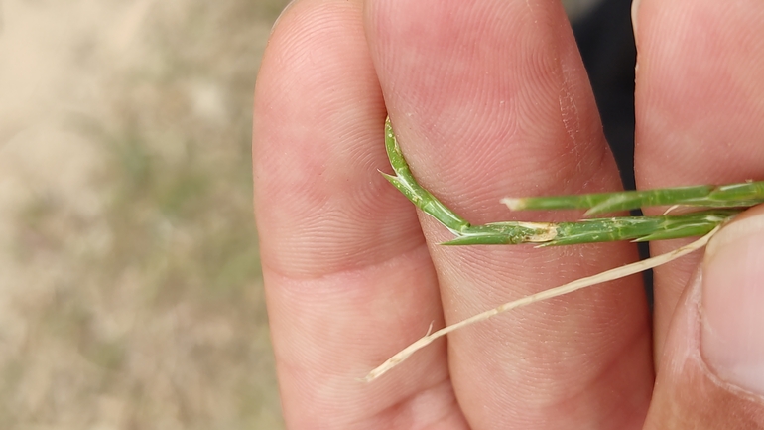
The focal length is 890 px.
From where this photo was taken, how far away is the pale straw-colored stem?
Approximately 6.9 centimeters.

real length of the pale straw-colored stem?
Maybe 3.0 centimeters.

